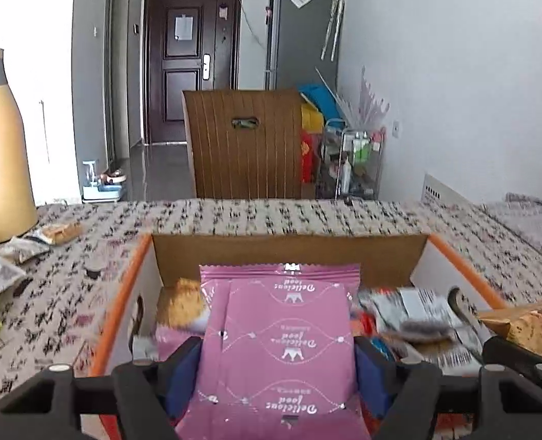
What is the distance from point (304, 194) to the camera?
2.011 metres

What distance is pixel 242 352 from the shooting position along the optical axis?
13.8cm

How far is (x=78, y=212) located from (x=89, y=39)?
8.606ft

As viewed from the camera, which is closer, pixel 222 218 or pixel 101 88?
pixel 222 218

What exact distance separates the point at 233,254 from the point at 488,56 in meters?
1.267

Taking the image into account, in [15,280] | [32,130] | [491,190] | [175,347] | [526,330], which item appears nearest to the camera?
[526,330]

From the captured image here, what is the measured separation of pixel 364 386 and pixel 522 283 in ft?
1.589

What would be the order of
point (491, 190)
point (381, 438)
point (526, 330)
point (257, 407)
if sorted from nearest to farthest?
point (381, 438)
point (257, 407)
point (526, 330)
point (491, 190)

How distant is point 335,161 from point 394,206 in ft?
5.230

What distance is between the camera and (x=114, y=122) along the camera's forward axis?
141.66 inches

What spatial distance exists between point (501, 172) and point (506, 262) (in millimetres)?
758

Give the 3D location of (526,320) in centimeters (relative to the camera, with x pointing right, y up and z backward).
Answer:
(13.8, -5.1, -16.8)

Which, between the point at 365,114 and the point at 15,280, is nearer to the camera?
the point at 15,280

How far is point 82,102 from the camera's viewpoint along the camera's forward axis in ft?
8.470

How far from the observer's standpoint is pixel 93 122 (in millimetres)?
2889

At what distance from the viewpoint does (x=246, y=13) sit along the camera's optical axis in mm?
4239

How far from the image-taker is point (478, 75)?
121.7 centimetres

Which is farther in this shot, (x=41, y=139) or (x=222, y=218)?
(x=41, y=139)

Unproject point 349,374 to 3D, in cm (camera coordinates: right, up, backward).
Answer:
(2.9, -5.6, -13.0)

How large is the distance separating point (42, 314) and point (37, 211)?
35.5 centimetres

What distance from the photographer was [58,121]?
7.863 feet

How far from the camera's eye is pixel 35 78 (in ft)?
7.348

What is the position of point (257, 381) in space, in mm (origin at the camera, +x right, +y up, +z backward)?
(-5, -58, -129)
